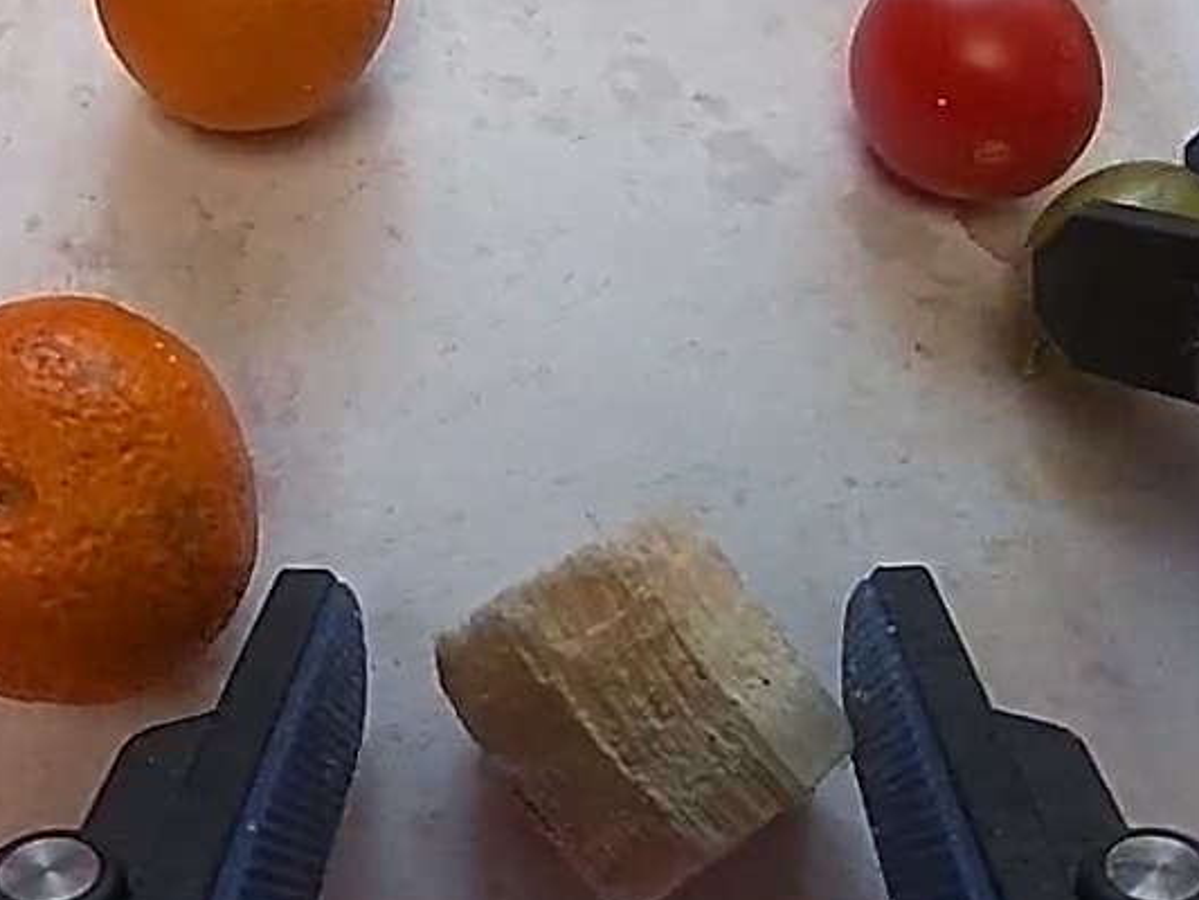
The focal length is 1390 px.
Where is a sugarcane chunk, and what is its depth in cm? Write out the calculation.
Position in the image: (642, 714)
Edges: (514, 795), (771, 617)
Apparent size = sqrt((771 - 514)^2 + (795 - 617)^2) = 313 px
Physical size ≈ 2.7 cm
Distance from the camera = focal length * physical size / apparent size = 1390 * 2.7 / 313 = 12.0 cm
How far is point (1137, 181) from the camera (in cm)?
15.1
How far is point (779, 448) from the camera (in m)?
0.154
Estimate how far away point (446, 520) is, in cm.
14.3
